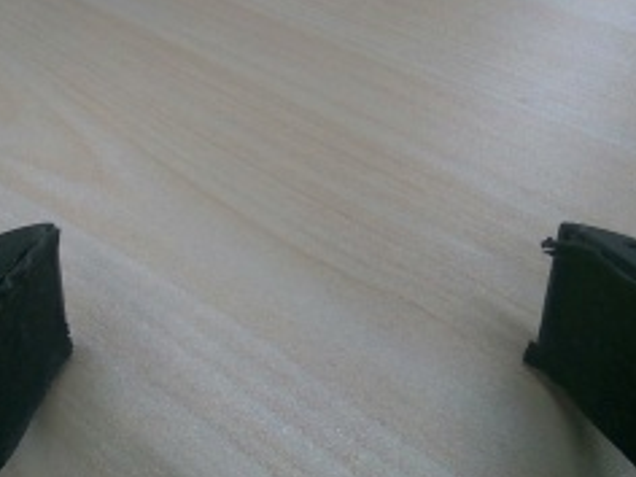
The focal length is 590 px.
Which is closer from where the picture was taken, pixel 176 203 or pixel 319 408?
pixel 319 408

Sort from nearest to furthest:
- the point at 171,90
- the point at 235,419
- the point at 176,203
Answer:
the point at 235,419 < the point at 176,203 < the point at 171,90

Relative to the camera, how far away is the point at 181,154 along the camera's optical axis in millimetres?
128

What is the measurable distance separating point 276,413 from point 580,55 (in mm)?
129

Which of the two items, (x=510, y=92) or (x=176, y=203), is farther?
(x=510, y=92)

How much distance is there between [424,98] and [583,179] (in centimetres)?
4.0

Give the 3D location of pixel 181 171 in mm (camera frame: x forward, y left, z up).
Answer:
(126, 30, 15)

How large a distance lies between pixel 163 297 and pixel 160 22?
9.1 cm

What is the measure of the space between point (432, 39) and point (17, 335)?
13.4 cm

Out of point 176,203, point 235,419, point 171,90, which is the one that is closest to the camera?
point 235,419

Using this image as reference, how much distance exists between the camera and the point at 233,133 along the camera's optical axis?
13.4 centimetres

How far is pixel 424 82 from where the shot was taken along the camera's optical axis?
15.1 centimetres

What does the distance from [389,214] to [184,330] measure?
4.8 centimetres

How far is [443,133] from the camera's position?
14.0 cm

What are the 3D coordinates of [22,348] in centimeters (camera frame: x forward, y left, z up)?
(7.1, 3.8, -1.4)

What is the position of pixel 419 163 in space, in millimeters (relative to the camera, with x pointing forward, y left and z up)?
(134, -22, 17)

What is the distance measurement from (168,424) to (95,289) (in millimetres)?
30

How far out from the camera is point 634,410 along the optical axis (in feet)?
0.247

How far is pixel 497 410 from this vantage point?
100 mm

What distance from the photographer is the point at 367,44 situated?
0.524 feet

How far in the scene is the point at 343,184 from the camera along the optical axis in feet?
0.418

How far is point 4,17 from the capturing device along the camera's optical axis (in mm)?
156
